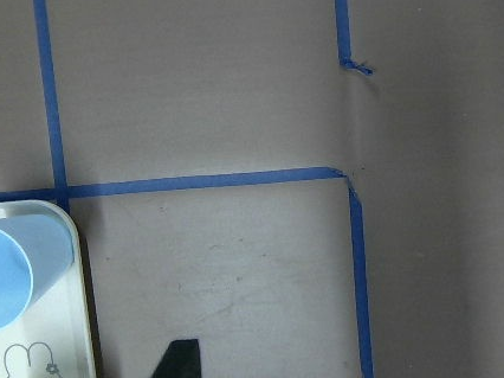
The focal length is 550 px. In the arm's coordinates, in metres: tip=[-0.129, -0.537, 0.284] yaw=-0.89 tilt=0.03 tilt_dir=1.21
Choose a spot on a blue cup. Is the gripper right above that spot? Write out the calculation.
Blue cup: pixel (5, 262)
Where the gripper would land: (351, 194)
Gap right in the picture: about -0.283 m
Gap up in the picture: about -0.051 m
Picture right, in the arm's axes = (cos(yaw), sin(yaw)) = (cos(-0.89), sin(-0.89)) = (0.629, -0.777)
Picture up, in the arm's axes = (-sin(yaw), cos(yaw)) = (0.777, 0.629)
Move = gap right * picture right + gap up * picture up = -0.283 * (0.629, -0.777) + (-0.051) * (0.777, 0.629) = (-0.218, 0.188) m
Target = tip + move = (-0.129, -0.537) + (-0.218, 0.188) = (-0.347, -0.349) m
Length of the move = sqrt((-0.218)^2 + 0.188^2) = 0.288 m
Lined up (within 0.02 m)? 0.288 >= 0.02, so no
